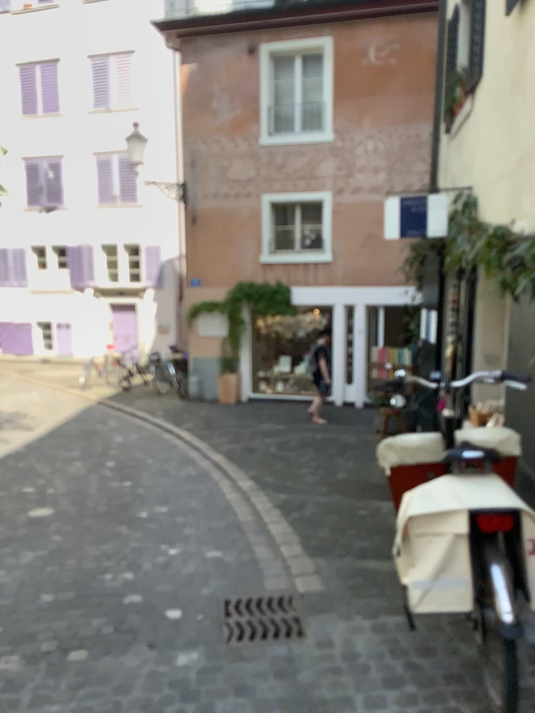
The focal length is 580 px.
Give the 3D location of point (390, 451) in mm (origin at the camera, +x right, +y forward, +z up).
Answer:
(619, 2961, -494)

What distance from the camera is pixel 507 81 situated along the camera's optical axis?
4168 millimetres

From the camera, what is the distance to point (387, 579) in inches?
122

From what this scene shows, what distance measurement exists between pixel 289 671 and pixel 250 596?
720 millimetres

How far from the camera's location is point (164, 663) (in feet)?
8.01

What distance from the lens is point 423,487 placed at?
207 centimetres

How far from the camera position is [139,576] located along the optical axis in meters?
3.33

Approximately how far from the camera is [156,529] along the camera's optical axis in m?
4.17

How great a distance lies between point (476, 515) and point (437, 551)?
0.56 ft

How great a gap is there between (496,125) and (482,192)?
1.71 ft

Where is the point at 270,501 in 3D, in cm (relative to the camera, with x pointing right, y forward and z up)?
(1, 478, -121)

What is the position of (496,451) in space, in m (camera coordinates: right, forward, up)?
(0.81, 2.06, -0.34)

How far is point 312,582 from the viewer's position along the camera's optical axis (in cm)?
316

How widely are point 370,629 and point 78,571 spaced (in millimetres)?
1785

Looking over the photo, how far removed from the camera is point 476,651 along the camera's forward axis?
2348mm

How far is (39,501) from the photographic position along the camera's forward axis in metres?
4.93

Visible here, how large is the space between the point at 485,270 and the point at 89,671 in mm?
2934
